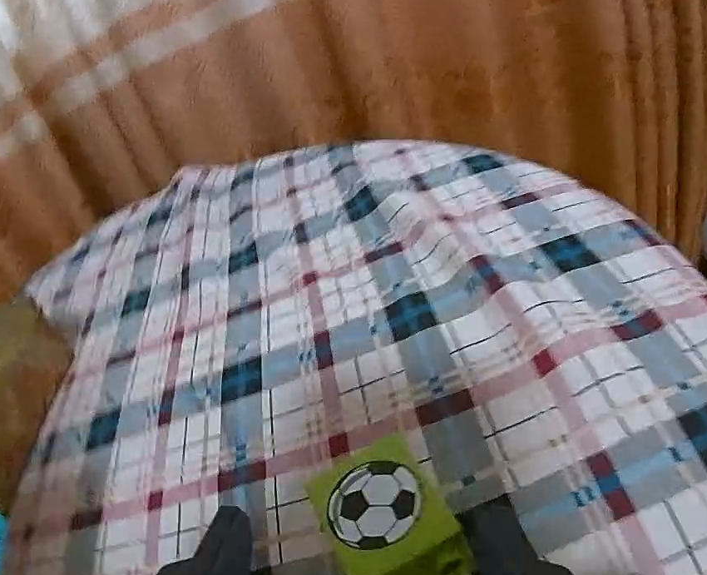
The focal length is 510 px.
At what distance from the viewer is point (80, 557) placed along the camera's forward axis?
6.78 inches

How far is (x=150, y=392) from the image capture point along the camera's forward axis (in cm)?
24.3

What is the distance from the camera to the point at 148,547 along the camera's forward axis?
16.9 centimetres

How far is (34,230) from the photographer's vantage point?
62.8cm

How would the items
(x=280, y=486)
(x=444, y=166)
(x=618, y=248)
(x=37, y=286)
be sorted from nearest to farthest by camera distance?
(x=280, y=486) < (x=618, y=248) < (x=444, y=166) < (x=37, y=286)

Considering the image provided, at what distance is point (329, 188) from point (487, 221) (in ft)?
0.414

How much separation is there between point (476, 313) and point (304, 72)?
41.2 centimetres

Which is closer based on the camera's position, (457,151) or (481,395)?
(481,395)

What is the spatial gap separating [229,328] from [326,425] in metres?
0.096

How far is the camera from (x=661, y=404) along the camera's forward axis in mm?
142

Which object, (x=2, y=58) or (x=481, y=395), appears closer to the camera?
(x=481, y=395)

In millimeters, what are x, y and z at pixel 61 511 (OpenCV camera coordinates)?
(-141, 99, 197)

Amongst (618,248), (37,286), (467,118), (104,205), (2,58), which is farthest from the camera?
(467,118)

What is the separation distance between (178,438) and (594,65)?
66.3 centimetres

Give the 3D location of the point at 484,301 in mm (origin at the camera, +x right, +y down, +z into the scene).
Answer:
(55, 5, 210)

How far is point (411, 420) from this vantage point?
179 mm

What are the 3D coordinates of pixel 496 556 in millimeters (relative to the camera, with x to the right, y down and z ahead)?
(28, 50, 85)

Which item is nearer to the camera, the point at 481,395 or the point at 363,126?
the point at 481,395

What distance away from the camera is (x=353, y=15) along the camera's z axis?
52.1cm

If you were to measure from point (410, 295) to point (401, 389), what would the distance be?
54 mm

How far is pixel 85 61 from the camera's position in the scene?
1.637ft

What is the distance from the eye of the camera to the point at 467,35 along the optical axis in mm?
598

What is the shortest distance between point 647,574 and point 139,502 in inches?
7.54
